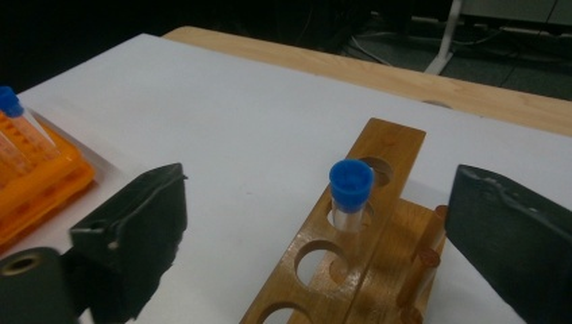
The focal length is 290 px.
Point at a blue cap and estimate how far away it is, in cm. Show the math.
Location: (350, 172)
Endpoints: (351, 159), (351, 211)
Apparent span = 211 - 159 = 52 px
Actual span ~ 2.0 cm
Distance from the camera = focal length * actual span / apparent span = 290 * 2.0 / 52 = 11.2 cm
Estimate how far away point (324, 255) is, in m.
0.218
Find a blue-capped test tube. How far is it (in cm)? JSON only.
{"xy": [22, 119], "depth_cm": 23.1}
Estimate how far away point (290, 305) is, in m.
0.116
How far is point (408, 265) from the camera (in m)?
0.191
